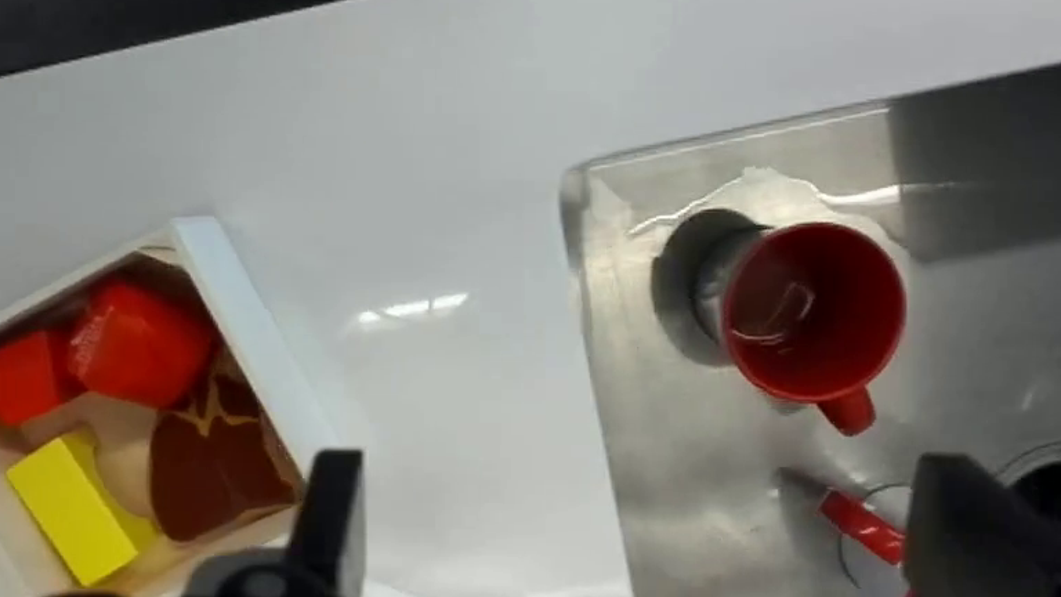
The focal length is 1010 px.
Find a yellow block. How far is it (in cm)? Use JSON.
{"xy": [75, 512], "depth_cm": 42.3}
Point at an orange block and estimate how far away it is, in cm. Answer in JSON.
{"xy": [21, 377], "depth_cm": 41.1}
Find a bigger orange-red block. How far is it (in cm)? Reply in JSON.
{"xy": [144, 342], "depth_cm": 39.6}
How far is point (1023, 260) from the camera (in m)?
0.572
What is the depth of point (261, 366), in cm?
40.0
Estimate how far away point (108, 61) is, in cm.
43.3
